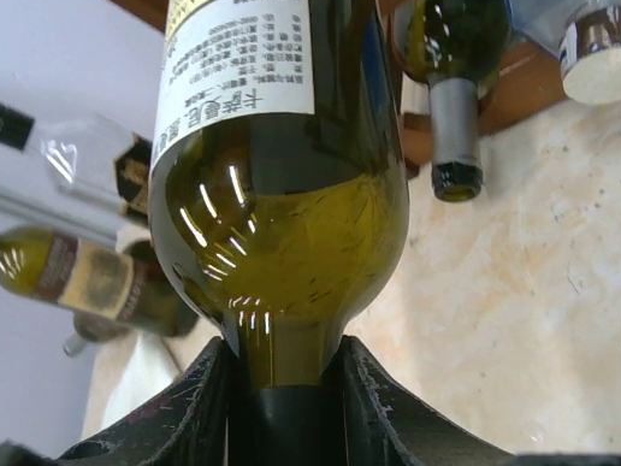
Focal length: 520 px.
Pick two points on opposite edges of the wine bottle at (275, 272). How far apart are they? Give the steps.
Actual size ≈ 5.6 cm
Edge pixels: (167, 272), (391, 272)
Size in pixels = 391 - 167 = 224 px
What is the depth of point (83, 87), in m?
0.762
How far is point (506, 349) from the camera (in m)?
0.277
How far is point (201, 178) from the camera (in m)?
0.119
